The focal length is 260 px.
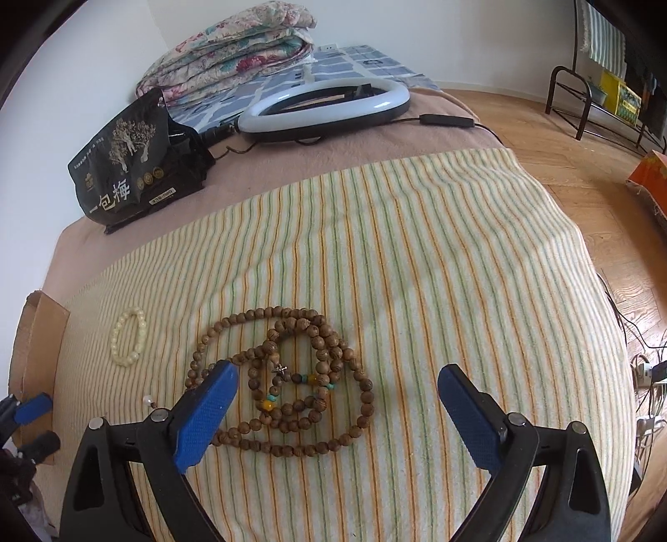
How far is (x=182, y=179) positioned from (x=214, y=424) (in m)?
0.287

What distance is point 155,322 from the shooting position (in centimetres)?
17.6

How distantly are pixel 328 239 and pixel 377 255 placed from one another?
0.036 metres

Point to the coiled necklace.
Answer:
[288,375]

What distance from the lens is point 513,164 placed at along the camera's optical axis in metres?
0.185

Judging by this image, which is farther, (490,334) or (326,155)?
(326,155)

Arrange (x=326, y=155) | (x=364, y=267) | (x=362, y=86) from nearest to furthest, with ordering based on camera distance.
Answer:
(x=364, y=267) < (x=326, y=155) < (x=362, y=86)

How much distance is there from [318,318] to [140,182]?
30.6 centimetres

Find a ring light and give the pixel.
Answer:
[324,106]

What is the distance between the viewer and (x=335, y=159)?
23.4cm

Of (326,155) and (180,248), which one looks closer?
(180,248)

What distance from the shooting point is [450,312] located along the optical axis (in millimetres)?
135

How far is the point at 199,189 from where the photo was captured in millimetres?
270

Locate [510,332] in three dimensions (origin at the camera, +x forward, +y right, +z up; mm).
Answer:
(121, 101, -25)

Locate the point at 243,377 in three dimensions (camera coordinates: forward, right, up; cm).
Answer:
(14.0, -5.5, -5.3)

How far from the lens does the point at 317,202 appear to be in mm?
199

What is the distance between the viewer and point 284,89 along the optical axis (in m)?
0.499

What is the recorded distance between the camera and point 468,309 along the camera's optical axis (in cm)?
13.3

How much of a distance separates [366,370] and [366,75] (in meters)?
0.659
